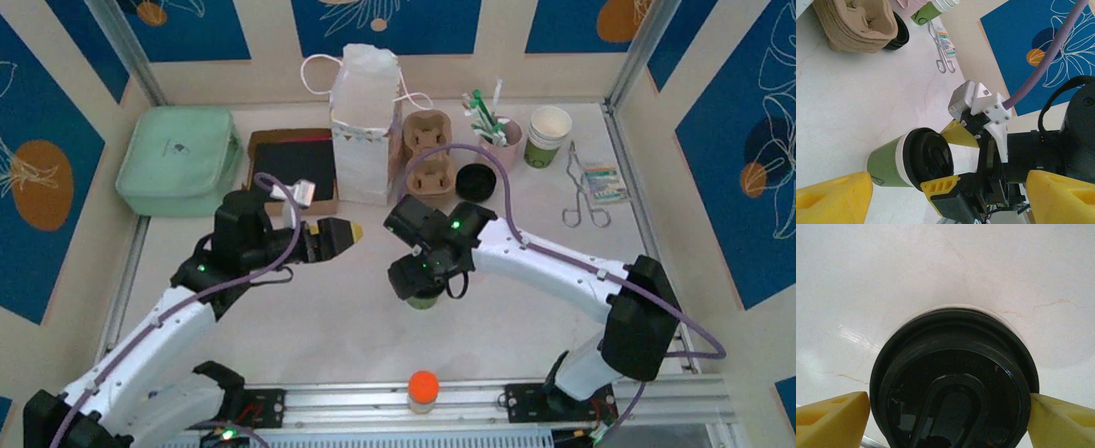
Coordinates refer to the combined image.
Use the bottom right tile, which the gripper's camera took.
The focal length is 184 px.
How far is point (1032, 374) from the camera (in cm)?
9.3
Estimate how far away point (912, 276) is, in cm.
19.8
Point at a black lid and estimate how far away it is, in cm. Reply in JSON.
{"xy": [955, 364], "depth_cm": 8.0}
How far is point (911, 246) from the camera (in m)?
0.192
